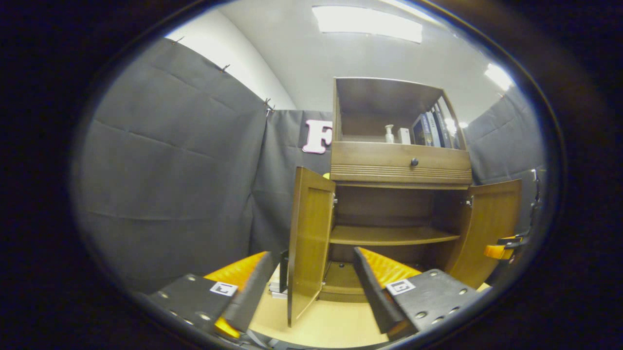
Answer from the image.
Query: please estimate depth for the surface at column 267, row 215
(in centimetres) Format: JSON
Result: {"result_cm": 92.6}
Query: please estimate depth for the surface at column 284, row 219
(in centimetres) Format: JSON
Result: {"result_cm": 91.0}
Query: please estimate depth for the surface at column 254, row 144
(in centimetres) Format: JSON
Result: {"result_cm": 104.0}
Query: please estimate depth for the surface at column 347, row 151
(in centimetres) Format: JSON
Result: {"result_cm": 38.7}
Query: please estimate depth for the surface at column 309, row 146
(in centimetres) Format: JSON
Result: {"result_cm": 113.7}
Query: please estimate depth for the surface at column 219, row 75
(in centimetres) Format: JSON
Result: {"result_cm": 70.9}
